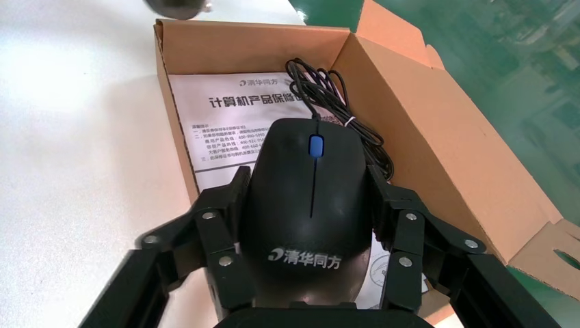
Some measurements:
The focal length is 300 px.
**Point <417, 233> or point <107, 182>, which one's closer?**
point <417, 233>

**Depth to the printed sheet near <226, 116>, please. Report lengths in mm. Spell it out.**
two hundred fifty-four millimetres

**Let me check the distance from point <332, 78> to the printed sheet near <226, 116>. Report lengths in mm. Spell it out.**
one hundred twenty-one millimetres

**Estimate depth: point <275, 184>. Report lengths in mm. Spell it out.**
one hundred thirty-one millimetres

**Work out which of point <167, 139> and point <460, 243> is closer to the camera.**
point <460, 243>

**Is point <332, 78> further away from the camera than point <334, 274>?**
yep

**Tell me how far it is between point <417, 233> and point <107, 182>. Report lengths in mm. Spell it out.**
one hundred ninety-one millimetres

